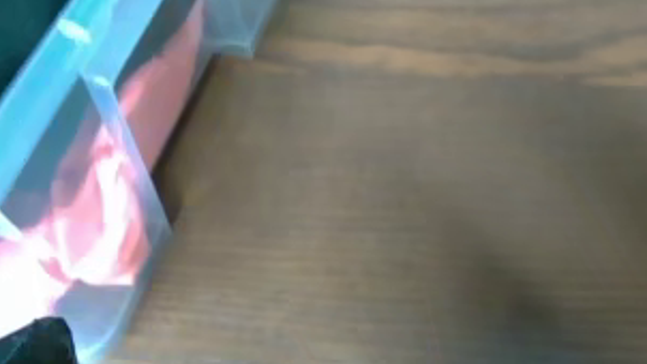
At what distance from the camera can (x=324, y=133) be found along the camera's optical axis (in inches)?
13.65

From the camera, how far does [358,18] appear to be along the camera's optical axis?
1.257 ft

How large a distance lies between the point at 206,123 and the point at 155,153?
34 mm

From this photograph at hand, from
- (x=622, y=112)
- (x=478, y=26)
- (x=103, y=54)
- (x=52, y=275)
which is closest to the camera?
(x=103, y=54)

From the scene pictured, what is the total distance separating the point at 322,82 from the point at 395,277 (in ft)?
0.378

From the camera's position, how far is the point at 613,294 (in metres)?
0.283

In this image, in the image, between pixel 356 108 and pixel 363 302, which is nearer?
pixel 363 302

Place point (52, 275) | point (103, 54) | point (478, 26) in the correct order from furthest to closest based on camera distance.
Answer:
point (478, 26), point (52, 275), point (103, 54)

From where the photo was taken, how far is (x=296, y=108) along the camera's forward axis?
14.08 inches

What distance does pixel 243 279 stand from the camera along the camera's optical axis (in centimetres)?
31.5

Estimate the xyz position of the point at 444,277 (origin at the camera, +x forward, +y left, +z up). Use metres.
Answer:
(0.300, -0.053, -0.041)

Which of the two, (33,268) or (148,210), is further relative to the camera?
(148,210)

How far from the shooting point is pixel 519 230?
305mm

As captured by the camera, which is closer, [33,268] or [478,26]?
[33,268]

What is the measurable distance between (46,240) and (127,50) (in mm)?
80

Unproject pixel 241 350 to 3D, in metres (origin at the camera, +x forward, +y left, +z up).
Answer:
(0.299, 0.032, -0.068)

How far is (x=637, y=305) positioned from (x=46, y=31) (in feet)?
0.809

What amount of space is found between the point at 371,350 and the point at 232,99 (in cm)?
15.0

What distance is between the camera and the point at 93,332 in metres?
0.300

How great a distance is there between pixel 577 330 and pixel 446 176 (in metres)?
0.091

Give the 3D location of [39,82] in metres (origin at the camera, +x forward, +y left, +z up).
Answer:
(0.207, 0.079, 0.029)

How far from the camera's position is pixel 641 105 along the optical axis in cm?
32.6

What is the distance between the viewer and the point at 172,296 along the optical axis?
1.037ft
